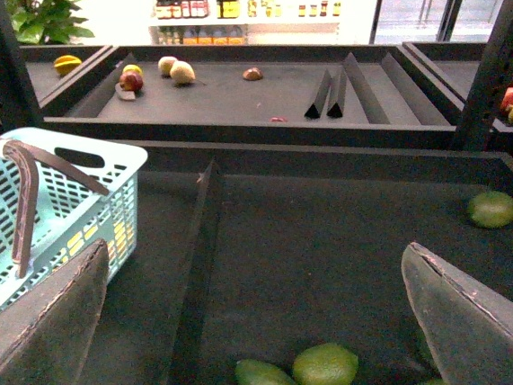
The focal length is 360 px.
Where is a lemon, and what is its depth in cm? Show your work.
Pixel: (324, 364)
Opposite edges: (294, 363), (358, 363)
Size in pixels = 358 - 294 = 64 px
Real size ~ 7.7 cm
Distance = focal length * real size / size in pixels = 360 * 7.7 / 64 = 43.3 cm
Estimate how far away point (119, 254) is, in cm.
58.7
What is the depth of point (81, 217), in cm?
43.6
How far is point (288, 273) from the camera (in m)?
0.608
